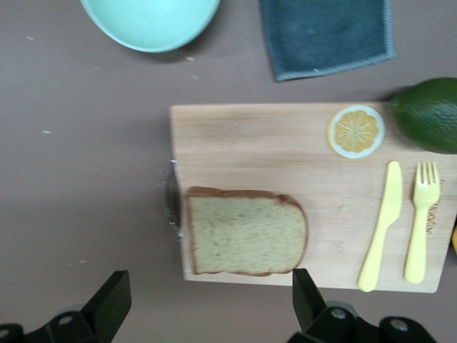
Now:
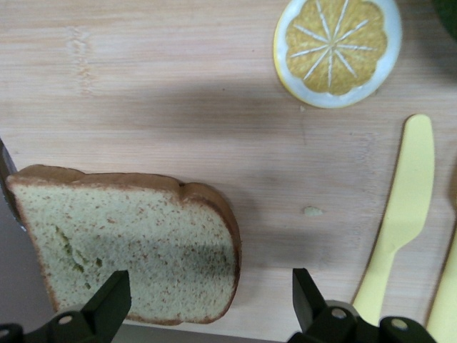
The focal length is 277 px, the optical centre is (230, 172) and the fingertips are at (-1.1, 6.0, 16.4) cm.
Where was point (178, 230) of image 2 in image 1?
[277, 219]
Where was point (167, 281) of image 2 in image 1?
[267, 248]
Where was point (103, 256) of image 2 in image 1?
[232, 236]
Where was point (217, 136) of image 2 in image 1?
[297, 171]
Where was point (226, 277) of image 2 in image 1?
[301, 244]
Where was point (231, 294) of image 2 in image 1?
[302, 254]
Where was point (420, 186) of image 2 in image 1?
[396, 194]
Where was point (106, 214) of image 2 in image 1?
[239, 211]
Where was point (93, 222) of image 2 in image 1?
[230, 216]
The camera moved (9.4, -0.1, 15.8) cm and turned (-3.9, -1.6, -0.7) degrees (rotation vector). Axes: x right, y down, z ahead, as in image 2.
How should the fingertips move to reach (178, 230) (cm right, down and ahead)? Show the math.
Same point in image 1: (277, 219)
Lens distortion: small
Corrected for the turn = (277, 219) rotated by (3.9, 1.6, 0.7) degrees = (284, 201)
Shift in x = 284 - 178 = 106 px
Pixels from centre = 284 - 230 = 54 px
Depth = (focal length * move right - pixels from centre * move ahead) / shift = (277 * 9.4 - 54 * 15.8) / 106 = (2603.8 - 853.2) / 106 = 1750.6 / 106 = 16.5 cm
Right of the camera = (x - centre x) * depth / focal length = (178 - 230) * 16.5 / 277 = -3.1 cm
Down from the camera = (y - centre y) * depth / focal length = (230 - 172) * 16.5 / 277 = 3.5 cm
Offset = (right, down, depth) - fingertips = (-3.1, 3.5, 16.5) - (-1.1, 6.0, 16.4) = (-2.0, -2.5, 0.1) cm
Between the fingers? no
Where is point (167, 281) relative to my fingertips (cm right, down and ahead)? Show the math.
Same point in image 1: (267, 248)
Lens distortion: small
Corrected for the turn = (267, 248) rotated by (3.9, 1.6, 0.7) degrees = (273, 229)
Shift in x = 273 - 167 = 106 px
Pixels from centre = 273 - 230 = 43 px
Depth = (focal length * move right - pixels from centre * move ahead) / shift = (277 * 9.4 - 43 * 15.8) / 106 = (2603.8 - 679.4) / 106 = 1924.4 / 106 = 18.2 cm
Right of the camera = (x - centre x) * depth / focal length = (167 - 230) * 18.2 / 277 = -4.1 cm
Down from the camera = (y - centre y) * depth / focal length = (281 - 172) * 18.2 / 277 = 7.2 cm
Offset = (right, down, depth) - fingertips = (-4.1, 7.2, 18.2) - (-1.1, 6.0, 16.4) = (-3.0, 1.2, 1.8) cm
Between the fingers? no
